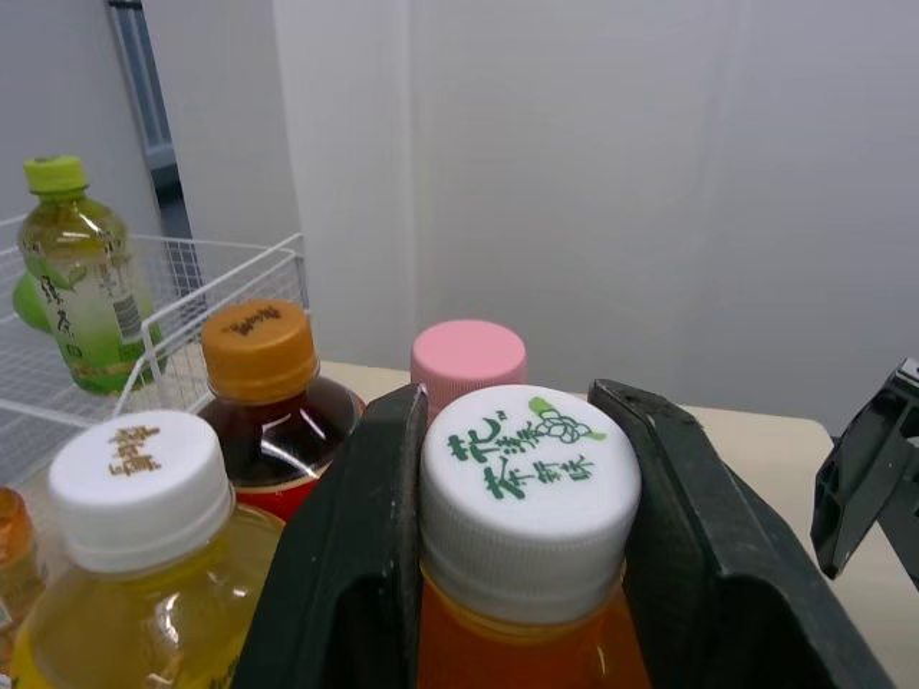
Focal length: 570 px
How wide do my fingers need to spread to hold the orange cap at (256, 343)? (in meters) 0.03 meters or so.
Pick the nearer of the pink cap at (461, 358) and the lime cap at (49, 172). Looks like the pink cap.
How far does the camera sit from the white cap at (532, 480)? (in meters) Its depth is about 0.07 meters.
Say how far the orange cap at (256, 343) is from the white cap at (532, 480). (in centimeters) Somewhere around 10 centimeters.
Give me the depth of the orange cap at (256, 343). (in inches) Roughly 6 inches.
